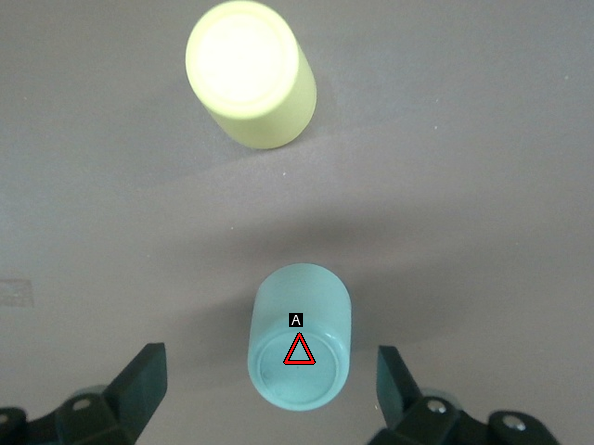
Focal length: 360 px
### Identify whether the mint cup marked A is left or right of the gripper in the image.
I'm going with right.

